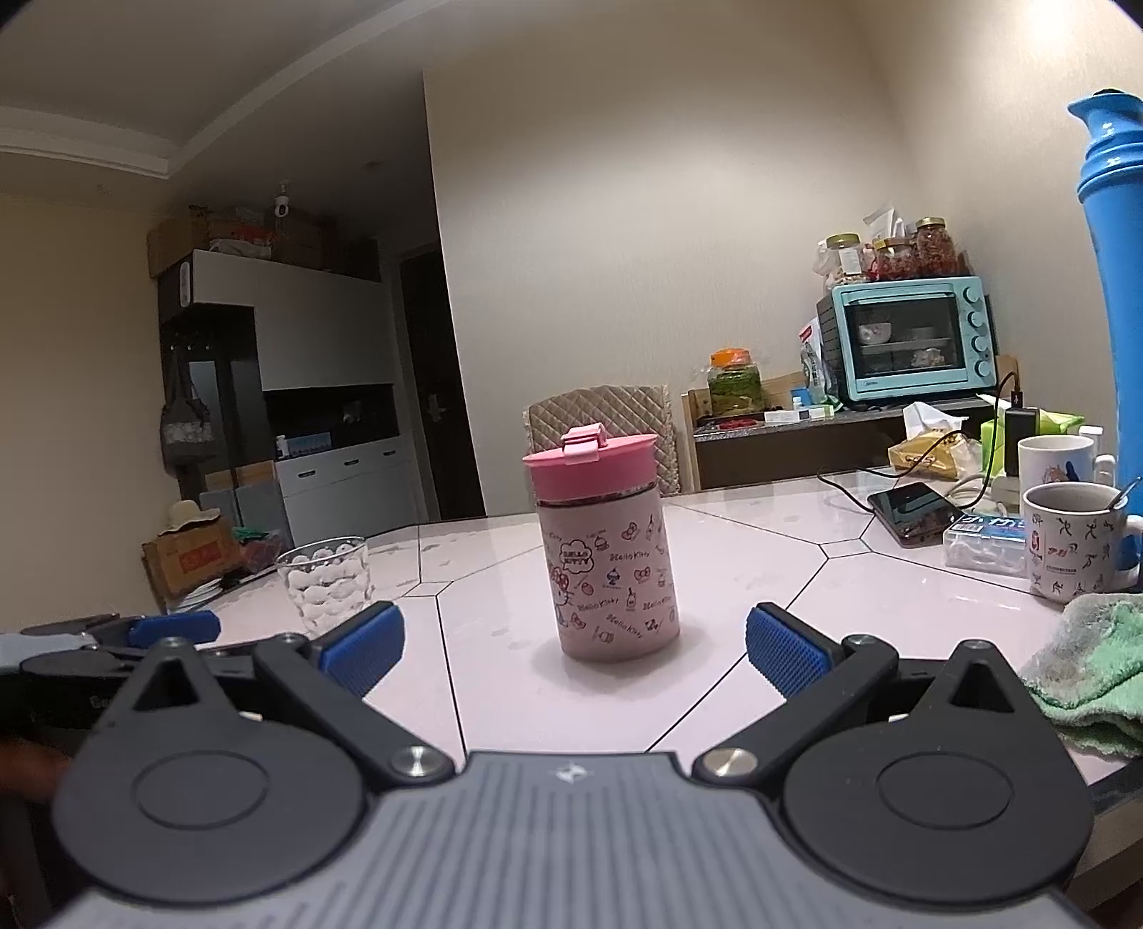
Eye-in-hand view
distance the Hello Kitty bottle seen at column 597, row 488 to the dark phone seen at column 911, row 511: 36.9 centimeters
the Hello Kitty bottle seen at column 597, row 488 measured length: 15.5 centimeters
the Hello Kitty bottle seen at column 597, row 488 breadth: 8.0 centimeters
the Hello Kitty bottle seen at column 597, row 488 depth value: 32.8 centimeters
